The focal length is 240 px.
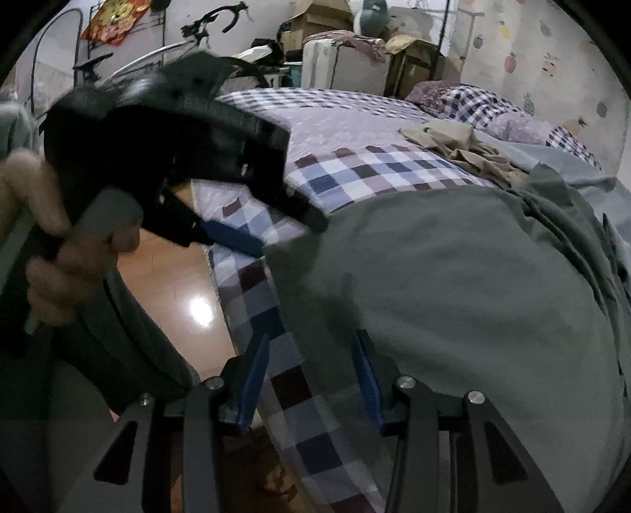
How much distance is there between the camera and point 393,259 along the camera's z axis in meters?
0.157

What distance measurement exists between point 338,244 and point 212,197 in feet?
0.578

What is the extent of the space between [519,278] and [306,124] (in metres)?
0.342

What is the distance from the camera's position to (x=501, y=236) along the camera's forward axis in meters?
0.181

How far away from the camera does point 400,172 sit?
0.787ft

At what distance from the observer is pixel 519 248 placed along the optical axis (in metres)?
0.175

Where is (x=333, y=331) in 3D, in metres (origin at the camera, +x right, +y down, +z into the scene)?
(0.012, 0.034, 0.139)

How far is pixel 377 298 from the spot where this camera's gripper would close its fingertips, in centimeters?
4.6

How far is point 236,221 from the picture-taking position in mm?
227

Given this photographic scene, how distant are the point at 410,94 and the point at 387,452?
1160 millimetres

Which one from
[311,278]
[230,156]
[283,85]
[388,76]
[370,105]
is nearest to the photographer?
[230,156]

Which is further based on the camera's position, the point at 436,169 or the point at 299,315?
the point at 436,169

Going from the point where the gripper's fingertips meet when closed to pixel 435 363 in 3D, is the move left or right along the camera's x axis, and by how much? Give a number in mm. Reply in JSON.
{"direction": "right", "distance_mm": 68}

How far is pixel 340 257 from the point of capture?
0.523 feet

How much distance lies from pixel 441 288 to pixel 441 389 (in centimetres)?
6.6

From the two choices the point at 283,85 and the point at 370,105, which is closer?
the point at 370,105

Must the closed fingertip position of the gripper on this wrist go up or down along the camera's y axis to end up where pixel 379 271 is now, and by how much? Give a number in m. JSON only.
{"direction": "up", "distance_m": 0.038}

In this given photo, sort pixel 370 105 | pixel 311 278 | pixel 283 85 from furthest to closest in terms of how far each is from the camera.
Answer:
pixel 283 85 → pixel 370 105 → pixel 311 278

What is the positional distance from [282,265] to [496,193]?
0.285 m

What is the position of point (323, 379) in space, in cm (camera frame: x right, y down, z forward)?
(0.6, 6.0, 12.8)

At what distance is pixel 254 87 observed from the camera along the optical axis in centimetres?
111.9

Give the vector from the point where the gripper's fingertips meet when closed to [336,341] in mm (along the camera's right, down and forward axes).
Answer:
(13, 2, 6)

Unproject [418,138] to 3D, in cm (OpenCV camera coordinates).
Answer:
(17.0, -21.6, 31.9)

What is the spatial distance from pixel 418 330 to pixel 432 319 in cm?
1.3

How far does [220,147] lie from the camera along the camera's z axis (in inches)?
3.29

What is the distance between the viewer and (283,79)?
1201 mm
